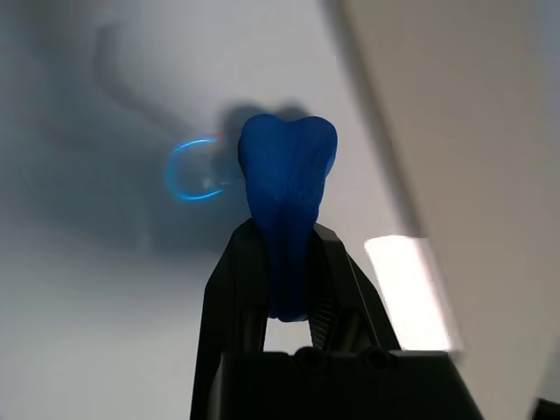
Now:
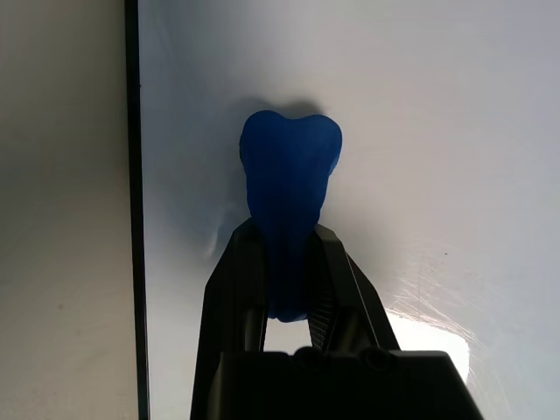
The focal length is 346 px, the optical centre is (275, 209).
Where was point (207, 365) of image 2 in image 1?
on the gripper
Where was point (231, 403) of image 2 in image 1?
on the gripper
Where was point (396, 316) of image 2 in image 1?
hidden
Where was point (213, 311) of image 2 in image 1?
on the gripper
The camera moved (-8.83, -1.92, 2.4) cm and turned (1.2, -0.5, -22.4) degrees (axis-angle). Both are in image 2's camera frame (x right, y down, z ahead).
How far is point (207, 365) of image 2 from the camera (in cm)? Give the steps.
Same point in image 1: it moves with the camera, so can't triangulate
Depth by eye ≈ 7.1 cm
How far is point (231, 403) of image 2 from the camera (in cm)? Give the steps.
Same point in image 1: it moves with the camera, so can't triangulate
Depth by eye ≈ 5.6 cm
